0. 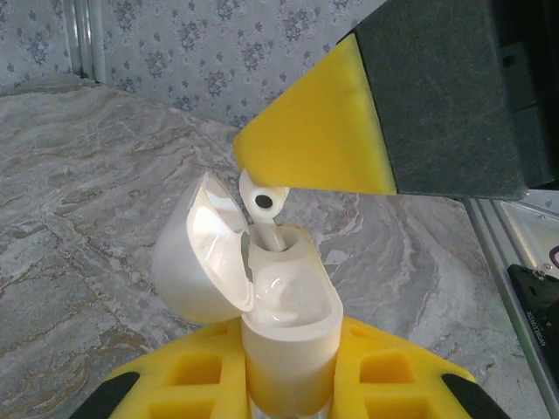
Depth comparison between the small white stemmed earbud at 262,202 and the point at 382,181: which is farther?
the small white stemmed earbud at 262,202
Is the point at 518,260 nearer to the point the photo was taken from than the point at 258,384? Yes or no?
no
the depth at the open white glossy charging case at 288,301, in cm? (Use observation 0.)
about 7.3 cm
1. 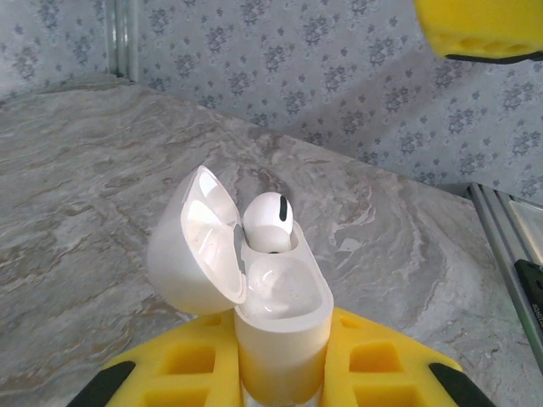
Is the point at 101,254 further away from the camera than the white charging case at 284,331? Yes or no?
yes
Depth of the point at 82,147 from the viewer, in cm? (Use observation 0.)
about 42.2 cm
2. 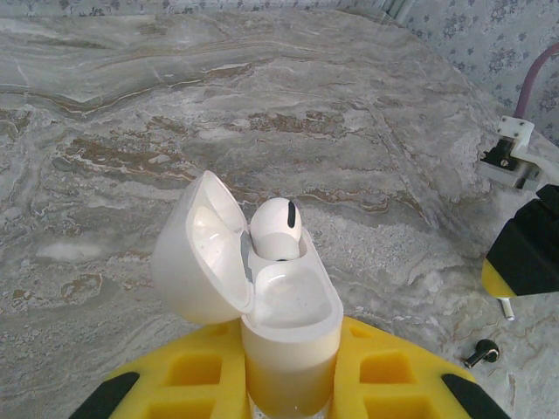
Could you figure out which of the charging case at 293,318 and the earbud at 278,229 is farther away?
the earbud
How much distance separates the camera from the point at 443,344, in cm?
about 25.7 cm
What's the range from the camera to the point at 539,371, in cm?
about 27.2 cm
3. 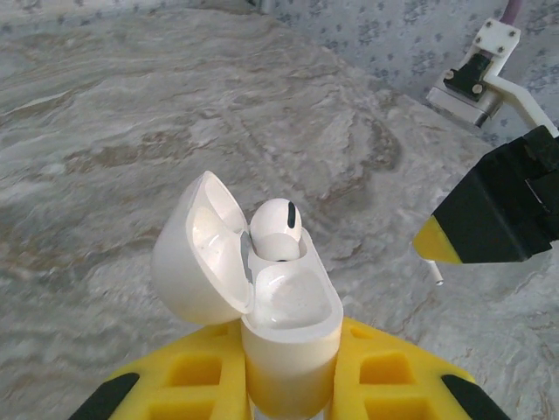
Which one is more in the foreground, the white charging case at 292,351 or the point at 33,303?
the white charging case at 292,351
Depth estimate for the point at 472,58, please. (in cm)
about 20.1 cm
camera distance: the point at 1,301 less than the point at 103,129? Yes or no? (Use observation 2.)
yes
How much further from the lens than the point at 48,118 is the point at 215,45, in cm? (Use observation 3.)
about 18.1 cm
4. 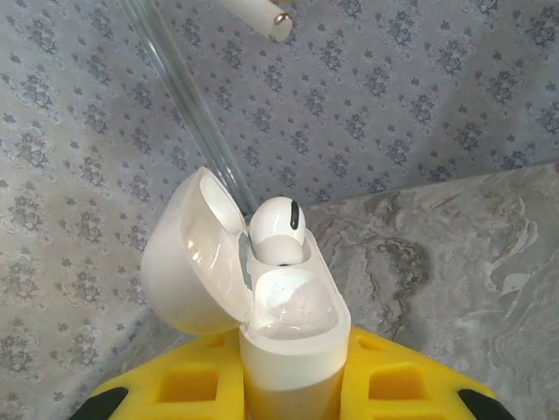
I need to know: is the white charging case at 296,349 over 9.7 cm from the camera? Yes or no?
no
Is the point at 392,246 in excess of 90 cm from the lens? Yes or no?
no
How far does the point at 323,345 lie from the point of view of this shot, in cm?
about 6.4 cm
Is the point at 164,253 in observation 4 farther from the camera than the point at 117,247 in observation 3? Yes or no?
no
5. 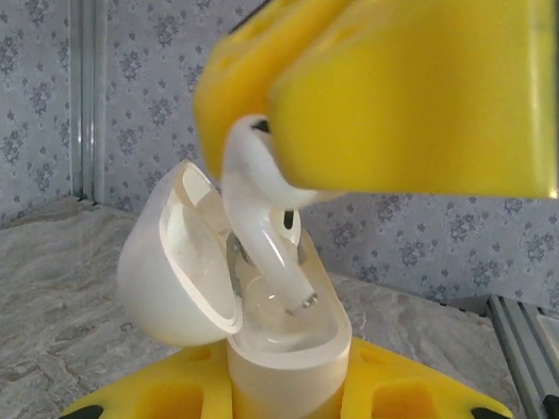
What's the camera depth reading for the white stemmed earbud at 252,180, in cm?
about 6.2 cm
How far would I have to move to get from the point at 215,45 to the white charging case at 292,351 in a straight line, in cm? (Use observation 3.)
about 51.6 cm
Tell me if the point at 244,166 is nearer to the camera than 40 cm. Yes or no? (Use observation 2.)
yes
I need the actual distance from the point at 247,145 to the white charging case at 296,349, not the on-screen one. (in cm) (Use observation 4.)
about 73.9 cm
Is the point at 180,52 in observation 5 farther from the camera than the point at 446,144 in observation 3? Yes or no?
yes
